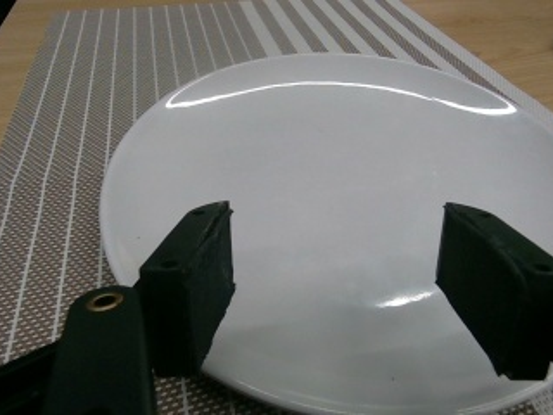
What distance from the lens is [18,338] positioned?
0.409ft

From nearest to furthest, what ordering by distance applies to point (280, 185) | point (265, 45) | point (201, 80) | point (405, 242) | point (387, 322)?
point (387, 322)
point (405, 242)
point (280, 185)
point (201, 80)
point (265, 45)

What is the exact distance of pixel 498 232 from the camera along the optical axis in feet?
0.254

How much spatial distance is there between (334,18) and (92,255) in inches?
10.82

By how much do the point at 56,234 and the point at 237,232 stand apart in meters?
0.073

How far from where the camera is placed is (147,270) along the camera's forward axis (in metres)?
0.068

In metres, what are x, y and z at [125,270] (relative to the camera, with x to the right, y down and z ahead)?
(-0.047, 0.020, 0.120)

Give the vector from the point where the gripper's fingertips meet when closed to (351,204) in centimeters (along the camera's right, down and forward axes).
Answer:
(1.5, -0.8, 4.7)

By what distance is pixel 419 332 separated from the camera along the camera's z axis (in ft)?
0.388

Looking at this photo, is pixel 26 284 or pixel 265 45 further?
pixel 265 45

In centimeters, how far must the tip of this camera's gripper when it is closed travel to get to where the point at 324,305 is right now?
3.0

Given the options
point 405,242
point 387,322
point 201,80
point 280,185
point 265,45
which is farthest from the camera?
point 265,45

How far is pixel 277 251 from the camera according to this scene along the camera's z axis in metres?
0.142

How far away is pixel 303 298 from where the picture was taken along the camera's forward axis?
0.419 feet

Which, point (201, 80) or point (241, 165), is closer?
point (241, 165)

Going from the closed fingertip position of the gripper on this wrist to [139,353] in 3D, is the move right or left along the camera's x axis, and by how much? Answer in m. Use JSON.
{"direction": "left", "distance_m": 0.037}

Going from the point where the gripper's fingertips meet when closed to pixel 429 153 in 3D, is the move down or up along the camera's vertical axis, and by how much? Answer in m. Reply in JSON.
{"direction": "up", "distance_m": 0.034}

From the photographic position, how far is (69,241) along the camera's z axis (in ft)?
0.498

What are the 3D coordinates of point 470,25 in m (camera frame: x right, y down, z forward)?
(0.168, -0.158, 0.313)

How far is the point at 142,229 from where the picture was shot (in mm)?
141

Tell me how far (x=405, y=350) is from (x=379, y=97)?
0.145m

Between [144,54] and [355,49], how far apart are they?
15.1 centimetres

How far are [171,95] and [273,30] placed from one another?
0.478 ft

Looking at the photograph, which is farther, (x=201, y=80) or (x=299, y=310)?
(x=201, y=80)

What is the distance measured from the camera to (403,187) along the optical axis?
165mm

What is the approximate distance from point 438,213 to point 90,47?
0.259 meters

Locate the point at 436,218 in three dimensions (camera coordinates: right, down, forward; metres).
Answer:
(0.067, 0.005, 0.153)
